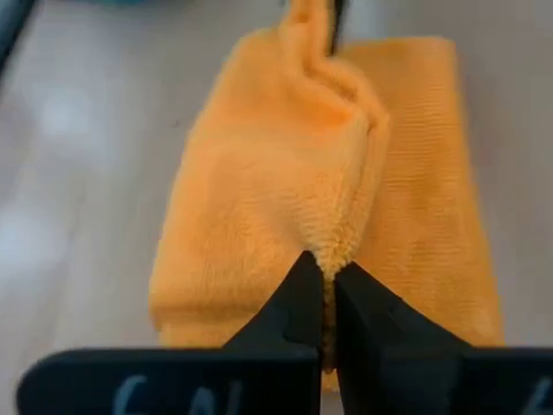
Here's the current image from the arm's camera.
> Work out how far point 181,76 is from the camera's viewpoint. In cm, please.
23cm
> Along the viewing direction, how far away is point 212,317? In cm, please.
12cm
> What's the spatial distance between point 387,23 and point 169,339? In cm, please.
19cm
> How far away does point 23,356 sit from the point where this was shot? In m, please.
0.16m
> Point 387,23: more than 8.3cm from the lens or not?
yes
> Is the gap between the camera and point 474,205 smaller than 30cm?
yes
